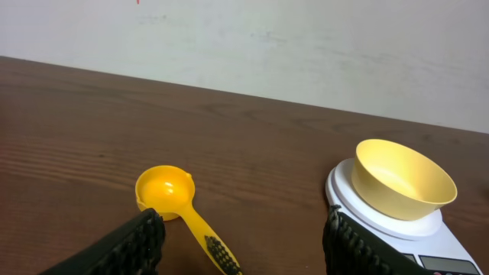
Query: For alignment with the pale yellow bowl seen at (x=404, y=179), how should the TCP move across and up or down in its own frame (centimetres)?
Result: To line the gripper up with the pale yellow bowl seen at (x=404, y=179) in its own frame, it should move 22.5 centimetres right and 13.6 centimetres down.
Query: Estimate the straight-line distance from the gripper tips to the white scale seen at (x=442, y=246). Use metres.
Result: Looks like 0.319 metres.
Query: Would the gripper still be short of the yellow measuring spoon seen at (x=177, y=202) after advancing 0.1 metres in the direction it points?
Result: yes
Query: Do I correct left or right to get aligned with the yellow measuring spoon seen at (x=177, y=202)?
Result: Left for the yellow measuring spoon seen at (x=177, y=202).
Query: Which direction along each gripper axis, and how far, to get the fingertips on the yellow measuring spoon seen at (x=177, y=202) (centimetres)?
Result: Shift 7.8 centimetres left, 12.0 centimetres down and 15.1 centimetres forward.
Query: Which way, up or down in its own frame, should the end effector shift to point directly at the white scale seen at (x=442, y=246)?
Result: In the gripper's frame, pointing straight at the white scale seen at (x=442, y=246) requires the gripper to move down.
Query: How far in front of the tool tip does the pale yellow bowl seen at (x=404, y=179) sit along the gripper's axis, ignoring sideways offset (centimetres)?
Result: 21.8 centimetres along the approach axis.
